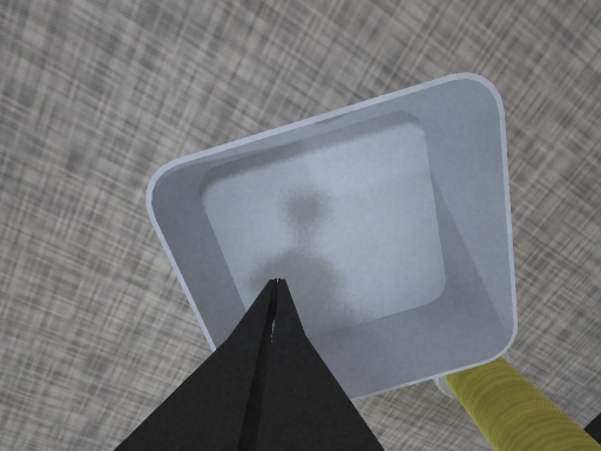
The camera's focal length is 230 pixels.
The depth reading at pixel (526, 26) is 0.204 m.
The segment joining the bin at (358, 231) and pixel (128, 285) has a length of 0.244 m.
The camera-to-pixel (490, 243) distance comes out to 0.178 m.
